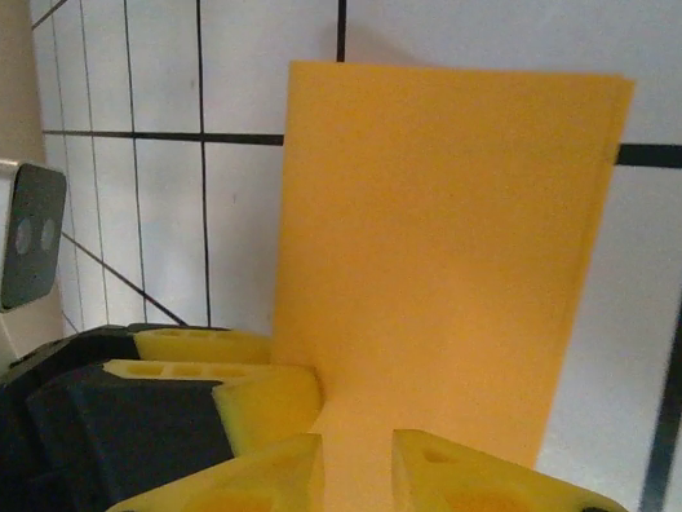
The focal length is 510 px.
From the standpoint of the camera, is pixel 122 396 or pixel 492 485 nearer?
pixel 492 485

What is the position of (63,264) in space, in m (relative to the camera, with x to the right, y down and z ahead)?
(-0.295, 0.009, 0.542)

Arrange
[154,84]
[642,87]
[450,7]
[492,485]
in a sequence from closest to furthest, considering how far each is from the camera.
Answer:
[492,485] → [642,87] → [450,7] → [154,84]

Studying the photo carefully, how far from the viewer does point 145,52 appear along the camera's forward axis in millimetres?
276

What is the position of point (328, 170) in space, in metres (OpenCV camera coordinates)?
(-0.004, -0.025, 0.150)

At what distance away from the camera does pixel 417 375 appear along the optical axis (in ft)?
0.456

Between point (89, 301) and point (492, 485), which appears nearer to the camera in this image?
point (492, 485)

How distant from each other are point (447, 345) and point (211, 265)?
0.472ft

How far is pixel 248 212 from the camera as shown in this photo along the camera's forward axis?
207mm

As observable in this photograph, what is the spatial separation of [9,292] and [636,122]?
0.159m

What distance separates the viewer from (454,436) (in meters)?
0.132

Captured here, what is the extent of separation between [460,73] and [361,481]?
0.124m

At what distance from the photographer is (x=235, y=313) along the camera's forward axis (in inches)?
8.91

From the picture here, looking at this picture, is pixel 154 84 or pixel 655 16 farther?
pixel 154 84

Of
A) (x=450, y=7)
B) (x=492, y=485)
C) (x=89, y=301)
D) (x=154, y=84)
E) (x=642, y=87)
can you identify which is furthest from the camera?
(x=89, y=301)

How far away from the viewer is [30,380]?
139 mm

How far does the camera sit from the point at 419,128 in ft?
0.420

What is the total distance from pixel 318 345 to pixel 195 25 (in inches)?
6.05

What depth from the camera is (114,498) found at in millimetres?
129

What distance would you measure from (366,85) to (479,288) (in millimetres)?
63

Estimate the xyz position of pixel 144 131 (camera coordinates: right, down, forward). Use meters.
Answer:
(-0.113, -0.071, 0.294)

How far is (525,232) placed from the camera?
110mm

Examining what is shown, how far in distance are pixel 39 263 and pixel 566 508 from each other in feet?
0.526
